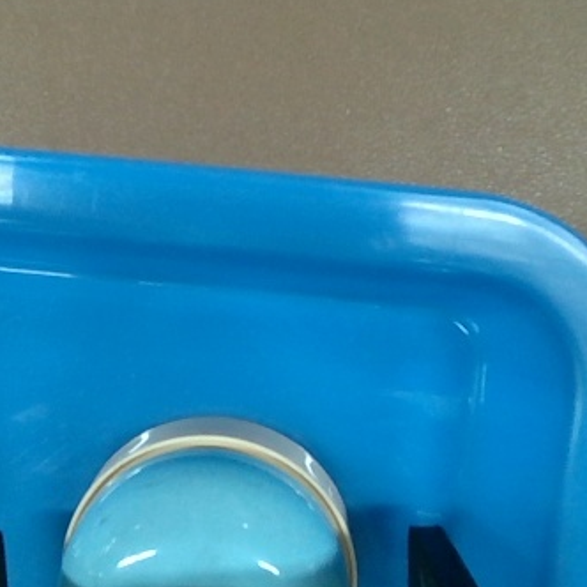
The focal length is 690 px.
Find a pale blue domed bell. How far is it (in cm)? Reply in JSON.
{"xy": [209, 570], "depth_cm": 12.2}
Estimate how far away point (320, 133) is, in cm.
14.9
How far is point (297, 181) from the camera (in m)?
0.12
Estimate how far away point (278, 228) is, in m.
0.12
